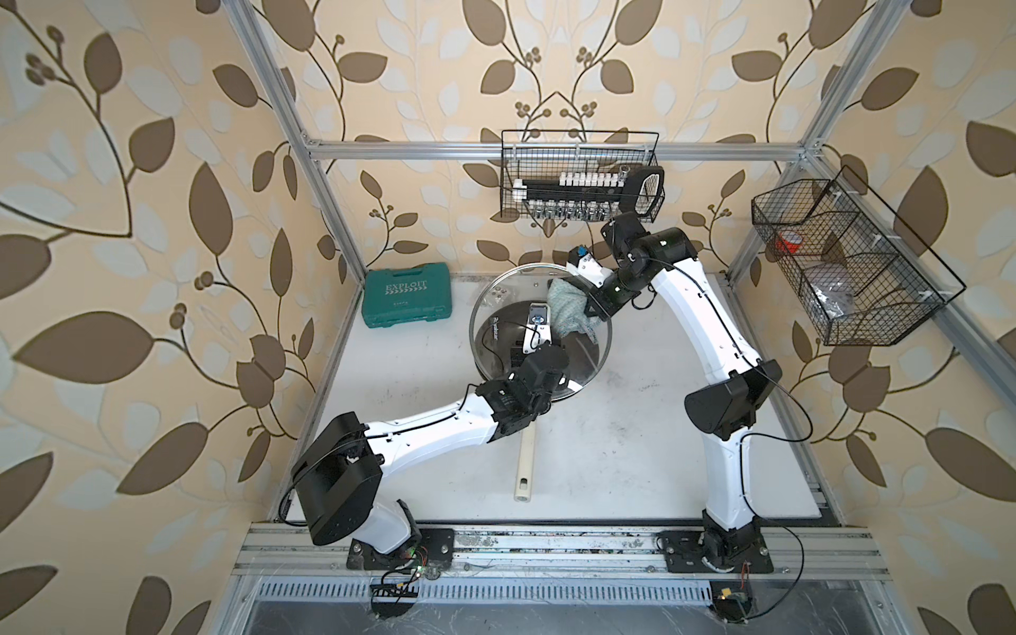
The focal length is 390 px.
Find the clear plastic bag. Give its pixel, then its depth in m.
(836, 298), 0.737 m
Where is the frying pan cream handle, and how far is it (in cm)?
(527, 441), 78.9 cm
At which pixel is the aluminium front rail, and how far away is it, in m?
(271, 550), 0.765 m
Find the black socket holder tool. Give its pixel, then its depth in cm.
(634, 191), 85.1 cm
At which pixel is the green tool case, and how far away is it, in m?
(423, 290), 1.125 m
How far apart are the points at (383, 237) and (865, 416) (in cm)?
125.1
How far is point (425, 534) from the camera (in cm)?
76.5
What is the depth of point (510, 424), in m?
0.577
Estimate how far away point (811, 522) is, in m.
0.799
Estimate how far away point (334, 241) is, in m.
1.123
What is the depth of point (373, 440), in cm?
45.2
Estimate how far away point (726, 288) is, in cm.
122.6
